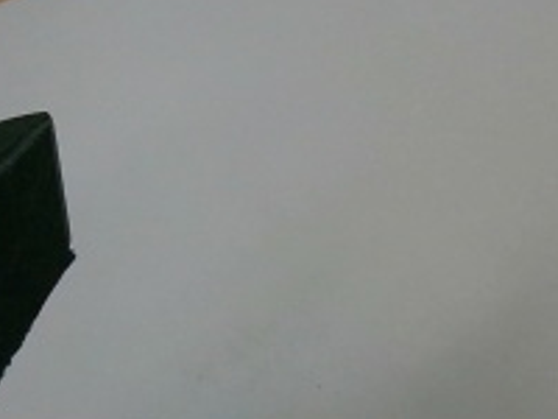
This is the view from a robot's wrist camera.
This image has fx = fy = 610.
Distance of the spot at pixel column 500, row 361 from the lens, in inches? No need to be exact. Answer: Somewhere near 7 inches.
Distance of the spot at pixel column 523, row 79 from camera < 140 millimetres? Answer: no
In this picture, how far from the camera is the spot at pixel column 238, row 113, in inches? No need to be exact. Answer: 12 inches or so.
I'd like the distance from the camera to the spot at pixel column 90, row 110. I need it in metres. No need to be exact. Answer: The depth is 0.33 metres.
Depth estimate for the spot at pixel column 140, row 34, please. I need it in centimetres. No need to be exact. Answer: Maybe 38 centimetres.
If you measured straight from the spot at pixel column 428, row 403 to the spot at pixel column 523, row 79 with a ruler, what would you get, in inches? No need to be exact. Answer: Estimated: 7 inches.
